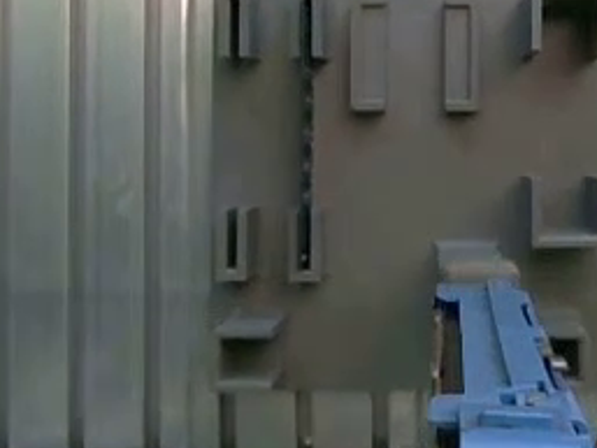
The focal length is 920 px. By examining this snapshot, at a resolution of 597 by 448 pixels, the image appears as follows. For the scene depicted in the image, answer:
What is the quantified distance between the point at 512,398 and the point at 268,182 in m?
0.325

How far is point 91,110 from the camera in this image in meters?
0.498

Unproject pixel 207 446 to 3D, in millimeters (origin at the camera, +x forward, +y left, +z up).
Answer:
(504, 44, -114)

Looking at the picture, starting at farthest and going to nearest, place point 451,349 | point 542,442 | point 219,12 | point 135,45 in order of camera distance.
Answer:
1. point 135,45
2. point 219,12
3. point 451,349
4. point 542,442

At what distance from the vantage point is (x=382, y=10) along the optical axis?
454 mm

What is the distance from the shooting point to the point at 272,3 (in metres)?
0.468

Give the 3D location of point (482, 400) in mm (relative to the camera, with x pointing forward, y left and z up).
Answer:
(160, -32, -30)

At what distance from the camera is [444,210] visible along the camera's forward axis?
0.466 metres

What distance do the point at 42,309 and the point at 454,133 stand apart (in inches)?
9.16

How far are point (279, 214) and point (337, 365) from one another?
0.083 m

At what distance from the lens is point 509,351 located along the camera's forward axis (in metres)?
0.188

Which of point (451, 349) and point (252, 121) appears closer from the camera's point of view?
point (451, 349)

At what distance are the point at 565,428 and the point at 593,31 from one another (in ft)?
1.125

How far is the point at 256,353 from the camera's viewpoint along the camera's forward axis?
1.539ft

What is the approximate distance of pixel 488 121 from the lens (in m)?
0.457

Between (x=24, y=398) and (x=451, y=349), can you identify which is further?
(x=24, y=398)

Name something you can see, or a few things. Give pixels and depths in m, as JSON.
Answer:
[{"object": "disk", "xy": [502, 416], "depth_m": 0.146}]

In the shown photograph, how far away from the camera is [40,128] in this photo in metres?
0.502
